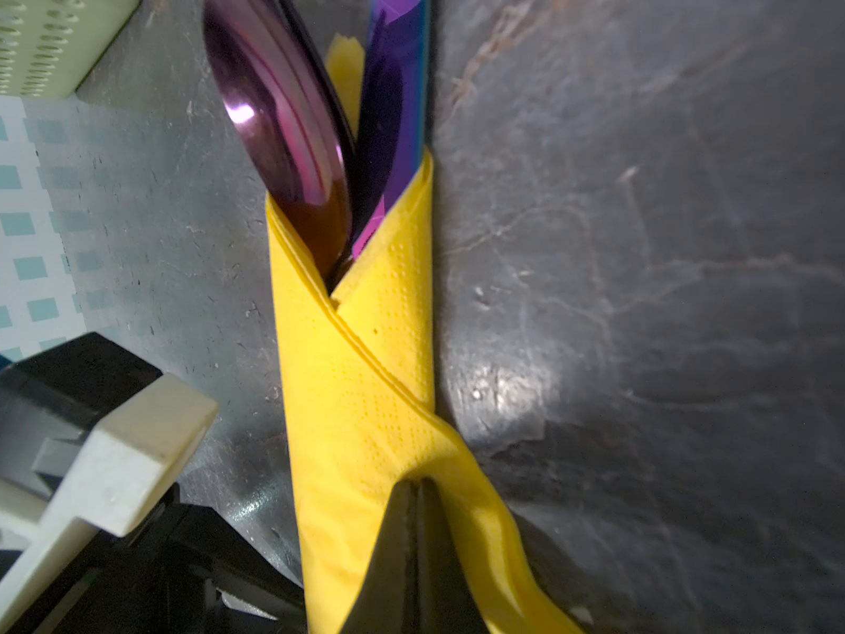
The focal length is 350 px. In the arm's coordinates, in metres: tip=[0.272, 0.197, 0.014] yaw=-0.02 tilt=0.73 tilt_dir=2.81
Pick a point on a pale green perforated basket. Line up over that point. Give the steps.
Pale green perforated basket: pixel (1, 47)
Going straight down, the gripper lands at: (425, 492)
Error right in the picture ≈ -0.220 m
Error up in the picture ≈ 0.140 m
Picture right, in the arm's axes = (cos(yaw), sin(yaw)) = (cos(-0.02), sin(-0.02)) = (1.000, -0.020)
Picture up, in the arm's axes = (-sin(yaw), cos(yaw)) = (0.020, 1.000)
Move = error right × picture right + error up × picture up = -0.220 × (1.000, -0.020) + 0.140 × (0.020, 1.000) = (-0.217, 0.144) m
New position = tip + move = (0.272, 0.197) + (-0.217, 0.144) = (0.055, 0.341) m
Distance to move = √((-0.217)² + 0.144²) = 0.260 m
Lined up to begin with (within 0.02 m)? 0.260 ≥ 0.02, so no
